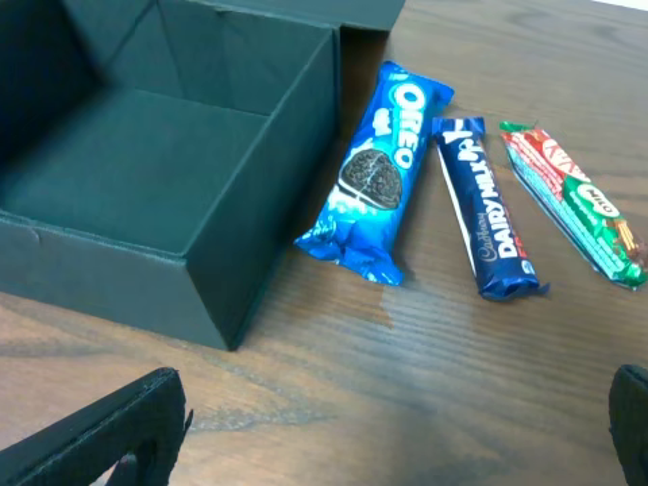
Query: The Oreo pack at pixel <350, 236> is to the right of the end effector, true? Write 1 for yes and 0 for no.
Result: 0
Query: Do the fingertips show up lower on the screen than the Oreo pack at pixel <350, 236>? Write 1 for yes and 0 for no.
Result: 1.
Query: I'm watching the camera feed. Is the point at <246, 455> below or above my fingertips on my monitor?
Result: Below.
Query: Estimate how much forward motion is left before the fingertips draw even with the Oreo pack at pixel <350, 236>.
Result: 129 mm.
